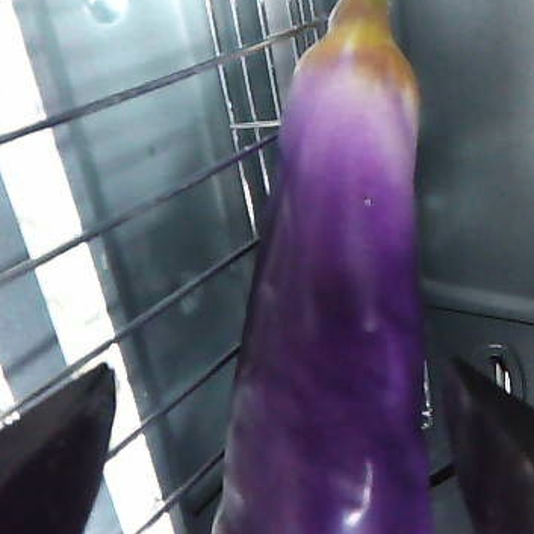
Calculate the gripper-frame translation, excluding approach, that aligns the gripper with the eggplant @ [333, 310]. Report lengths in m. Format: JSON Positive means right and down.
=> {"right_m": 0.010, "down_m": -0.008}
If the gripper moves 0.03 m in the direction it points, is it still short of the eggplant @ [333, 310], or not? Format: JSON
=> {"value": false}
